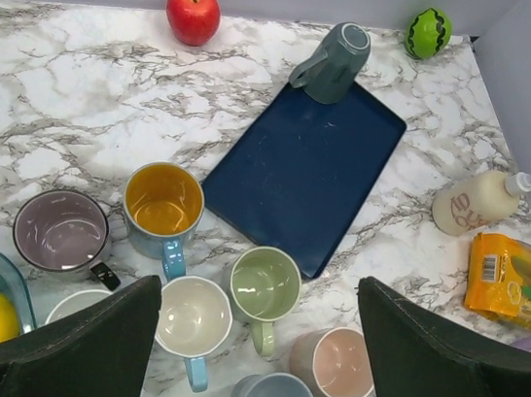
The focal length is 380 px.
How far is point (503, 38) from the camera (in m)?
0.812
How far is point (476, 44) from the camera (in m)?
0.873
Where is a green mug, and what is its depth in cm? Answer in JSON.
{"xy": [263, 281], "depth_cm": 53.1}
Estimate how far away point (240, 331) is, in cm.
50.9
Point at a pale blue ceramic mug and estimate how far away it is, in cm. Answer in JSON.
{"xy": [165, 199], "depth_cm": 47.1}
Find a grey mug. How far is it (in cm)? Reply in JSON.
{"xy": [327, 73], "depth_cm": 59.2}
